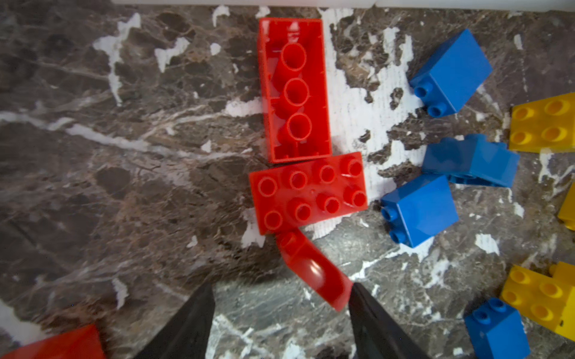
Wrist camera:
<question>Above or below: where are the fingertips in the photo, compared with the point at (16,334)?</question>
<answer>above</answer>
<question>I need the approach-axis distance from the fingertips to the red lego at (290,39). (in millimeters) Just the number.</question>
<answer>62</answer>
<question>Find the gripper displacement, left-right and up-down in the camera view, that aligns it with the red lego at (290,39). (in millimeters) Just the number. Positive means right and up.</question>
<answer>(7, 101)</answer>
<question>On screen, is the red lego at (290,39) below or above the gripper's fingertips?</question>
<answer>above</answer>
